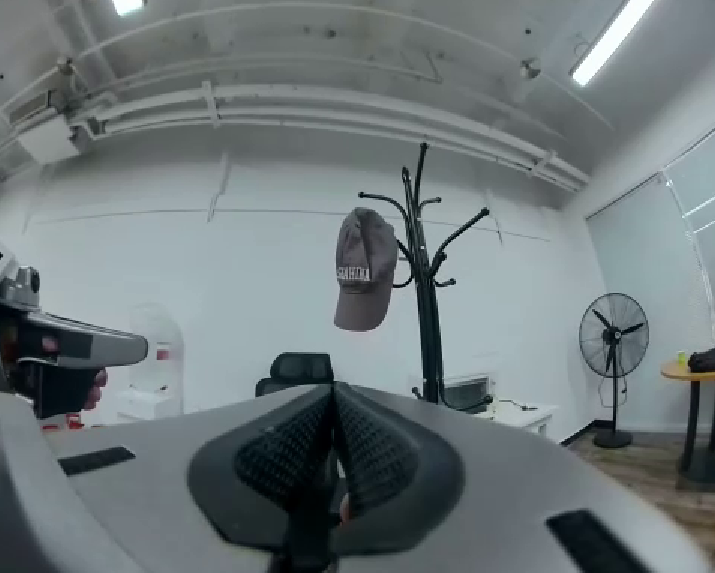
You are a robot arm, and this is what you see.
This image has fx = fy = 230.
- Next, the distance between point (474, 342) and point (495, 237). (Unit: feet) Return JSON.
- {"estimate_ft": 3.5}
- Please give distance of point (308, 281) from the cap @ (364, 272). (Unit: feet) Return JSON.
- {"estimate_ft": 3.6}
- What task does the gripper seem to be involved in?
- It seems to be handling a hat at a coat rack, either taking it off or hanging it up.
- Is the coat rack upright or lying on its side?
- The coat rack is standing upright.
- How far back from the lens is the cap @ (364, 272) (feet)? Return JSON.
- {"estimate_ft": 1.6}
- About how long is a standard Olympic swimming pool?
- A standard Olympic swimming pool is 50 metres long.
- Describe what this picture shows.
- A wide-angle view past a black gripper shows a white-walled room with a cap on a black coat rack, an office chair, a standing fan and a round-edged wooden table.
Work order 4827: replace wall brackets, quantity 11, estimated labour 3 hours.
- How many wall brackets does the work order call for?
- 11 brackets
